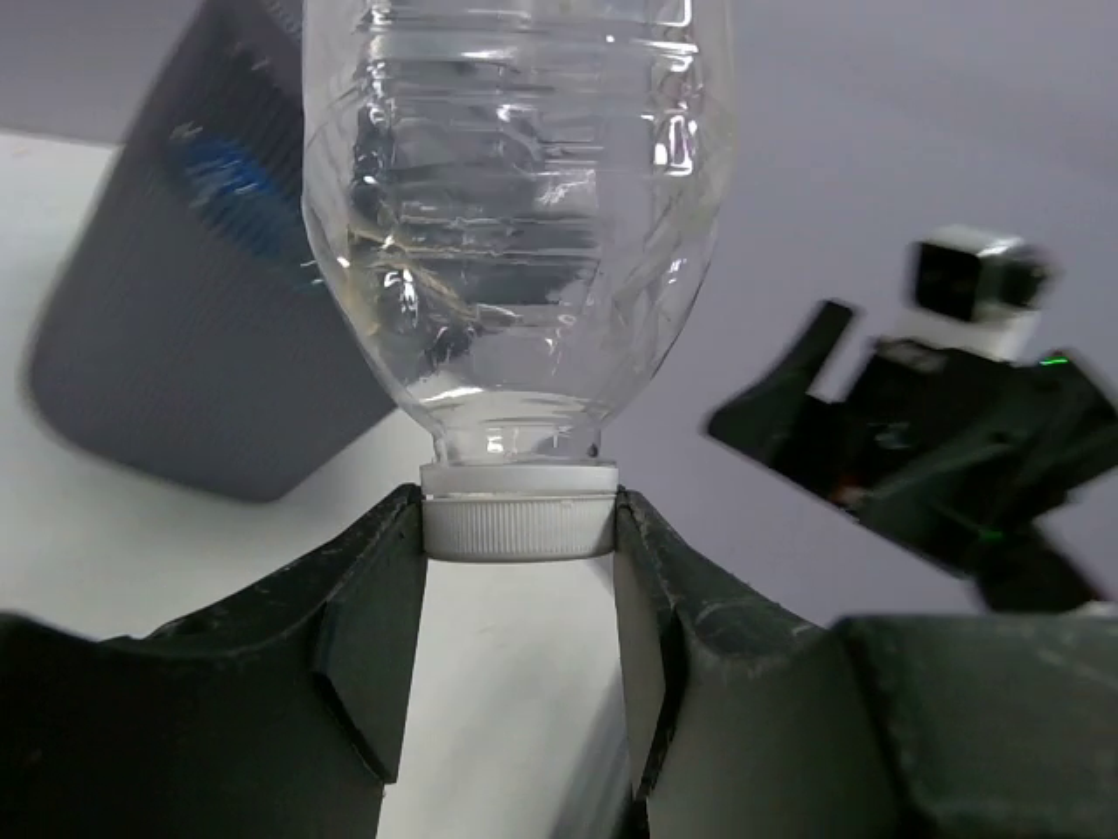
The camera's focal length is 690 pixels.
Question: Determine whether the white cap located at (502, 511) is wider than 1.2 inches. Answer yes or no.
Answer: No

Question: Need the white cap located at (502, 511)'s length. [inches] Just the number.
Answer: 1.3

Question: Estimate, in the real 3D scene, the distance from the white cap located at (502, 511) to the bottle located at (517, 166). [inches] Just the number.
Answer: 2.2

